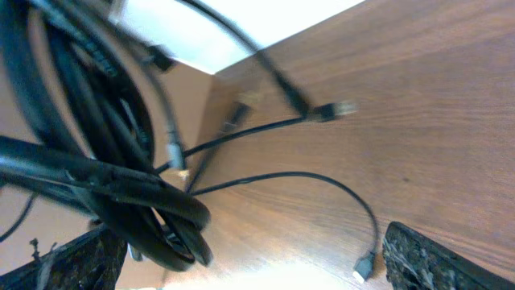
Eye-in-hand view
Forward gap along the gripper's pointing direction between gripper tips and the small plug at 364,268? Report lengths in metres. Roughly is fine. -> About 0.18 metres, forward only.
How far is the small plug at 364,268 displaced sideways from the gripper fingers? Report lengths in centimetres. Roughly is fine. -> For the small plug at 364,268: 15 centimetres right.
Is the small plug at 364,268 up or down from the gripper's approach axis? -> The gripper should go down.
